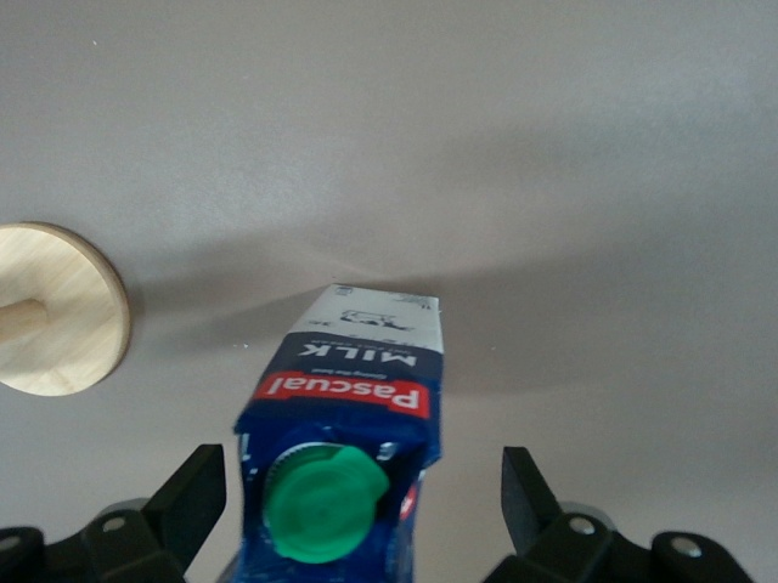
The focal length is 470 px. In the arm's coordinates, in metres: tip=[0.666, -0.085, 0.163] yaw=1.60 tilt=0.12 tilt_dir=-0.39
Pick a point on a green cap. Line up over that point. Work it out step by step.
Green cap: at (323, 504)
Spot straight below the gripper: (363, 474)
Offset right in the image ≈ -0.007 m
Offset up in the image ≈ 0.011 m (measured parallel to the ground, though from here the point appears below the landing spot)
Image right, in the arm's axes = (cos(yaw), sin(yaw)) = (cos(1.60), sin(1.60)) = (-0.029, 1.000)
Image up, in the arm's axes = (-sin(yaw), cos(yaw)) = (-1.000, -0.029)
Move = offset right * image right + offset up * image up = -0.007 * (-0.029, 1.000) + 0.011 * (-1.000, -0.029) = (-0.011, -0.007) m
Goal = tip + move = (0.666, -0.085) + (-0.011, -0.007) = (0.655, -0.092) m
Distance to move = sqrt((-0.011)^2 + (-0.007)^2) = 0.013 m
Already lined up (within 0.02 m)? 0.013 < 0.02, so yes
